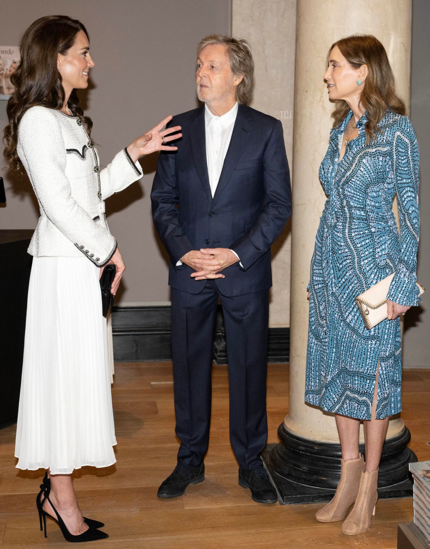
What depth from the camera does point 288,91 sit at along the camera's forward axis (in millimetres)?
4754

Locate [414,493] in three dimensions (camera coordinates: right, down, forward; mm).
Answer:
(644, 709, 2037)

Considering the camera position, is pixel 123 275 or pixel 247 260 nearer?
pixel 247 260

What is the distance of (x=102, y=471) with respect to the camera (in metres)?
3.14

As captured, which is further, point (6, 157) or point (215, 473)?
point (215, 473)

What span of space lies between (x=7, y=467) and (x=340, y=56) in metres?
2.49

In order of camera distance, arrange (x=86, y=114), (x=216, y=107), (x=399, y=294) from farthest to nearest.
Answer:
1. (x=86, y=114)
2. (x=216, y=107)
3. (x=399, y=294)

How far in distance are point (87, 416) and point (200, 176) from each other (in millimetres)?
1105

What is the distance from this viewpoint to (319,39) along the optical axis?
2.76 metres

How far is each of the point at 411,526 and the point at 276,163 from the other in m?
1.51

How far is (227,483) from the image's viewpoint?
2986 mm

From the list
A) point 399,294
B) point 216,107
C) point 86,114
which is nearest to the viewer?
point 399,294

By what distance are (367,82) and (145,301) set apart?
9.98 feet

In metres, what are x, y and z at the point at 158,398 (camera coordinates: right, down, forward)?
(-0.38, 0.82, 4.18)

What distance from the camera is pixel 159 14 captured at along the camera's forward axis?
4707mm

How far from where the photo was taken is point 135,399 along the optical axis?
13.6 ft

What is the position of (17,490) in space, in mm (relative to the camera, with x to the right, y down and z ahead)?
(-918, 1003, 2928)

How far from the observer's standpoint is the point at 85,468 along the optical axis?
126 inches

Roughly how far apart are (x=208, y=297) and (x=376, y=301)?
30.0 inches

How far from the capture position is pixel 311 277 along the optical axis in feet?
8.67

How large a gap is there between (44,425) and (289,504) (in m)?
1.15

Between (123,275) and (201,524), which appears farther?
(123,275)

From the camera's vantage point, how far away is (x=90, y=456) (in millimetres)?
2387
